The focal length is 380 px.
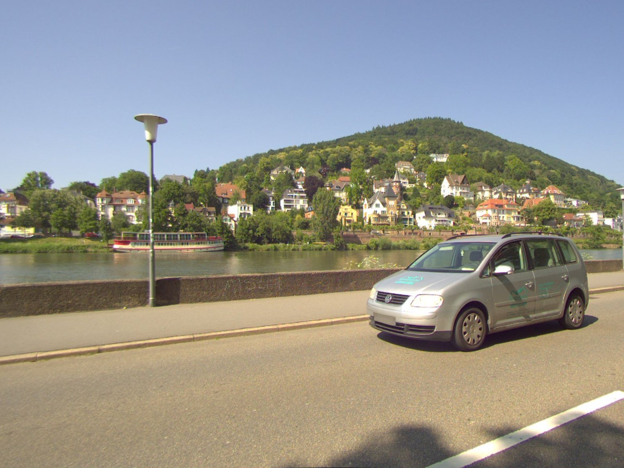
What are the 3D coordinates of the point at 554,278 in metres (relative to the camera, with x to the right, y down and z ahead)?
(4.01, 0.71, 6.12)

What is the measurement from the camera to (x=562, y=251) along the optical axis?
7068 mm

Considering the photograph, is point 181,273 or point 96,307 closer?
point 96,307

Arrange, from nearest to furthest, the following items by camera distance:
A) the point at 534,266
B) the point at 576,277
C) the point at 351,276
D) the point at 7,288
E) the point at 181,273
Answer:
the point at 534,266 < the point at 576,277 < the point at 7,288 < the point at 181,273 < the point at 351,276

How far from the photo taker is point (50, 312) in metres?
7.73

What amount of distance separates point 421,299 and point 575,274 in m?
2.95

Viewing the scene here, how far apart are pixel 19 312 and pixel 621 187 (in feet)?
78.5

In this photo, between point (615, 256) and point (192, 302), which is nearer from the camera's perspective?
point (192, 302)

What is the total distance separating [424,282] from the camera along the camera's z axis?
6241 millimetres

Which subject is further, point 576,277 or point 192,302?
point 192,302

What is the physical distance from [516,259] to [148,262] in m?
7.22

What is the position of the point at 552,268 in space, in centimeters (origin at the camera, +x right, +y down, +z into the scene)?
(403, 57, 623)

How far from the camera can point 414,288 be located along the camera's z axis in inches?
243

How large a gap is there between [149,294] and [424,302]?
584cm

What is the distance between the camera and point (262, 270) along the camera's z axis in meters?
10.1

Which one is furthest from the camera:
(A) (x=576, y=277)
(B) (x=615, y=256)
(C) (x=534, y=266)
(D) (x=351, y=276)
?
(B) (x=615, y=256)

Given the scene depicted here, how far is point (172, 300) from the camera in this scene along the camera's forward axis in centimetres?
881

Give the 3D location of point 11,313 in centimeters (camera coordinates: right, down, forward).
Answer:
(-560, 143, 749)

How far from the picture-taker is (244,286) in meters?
9.58

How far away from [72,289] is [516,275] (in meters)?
8.26

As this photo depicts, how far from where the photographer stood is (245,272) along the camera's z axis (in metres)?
9.83

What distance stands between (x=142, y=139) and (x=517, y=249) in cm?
761

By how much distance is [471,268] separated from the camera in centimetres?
603
